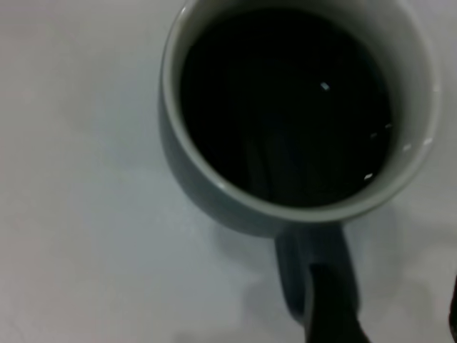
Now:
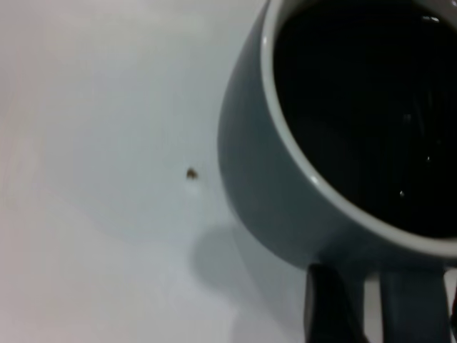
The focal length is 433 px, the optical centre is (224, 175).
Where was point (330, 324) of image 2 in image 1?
on the gripper
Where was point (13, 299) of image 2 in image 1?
out of view
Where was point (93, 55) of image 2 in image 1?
out of view
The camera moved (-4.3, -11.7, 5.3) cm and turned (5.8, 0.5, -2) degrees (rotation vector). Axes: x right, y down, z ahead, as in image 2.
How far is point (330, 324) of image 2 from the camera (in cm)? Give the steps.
Match in image 1: it moves with the camera, so can't triangulate
Depth by eye ≈ 8.9 cm
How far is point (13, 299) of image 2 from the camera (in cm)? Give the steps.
Match in image 1: out of view, so can't triangulate
Depth by eye ≈ 18.2 cm
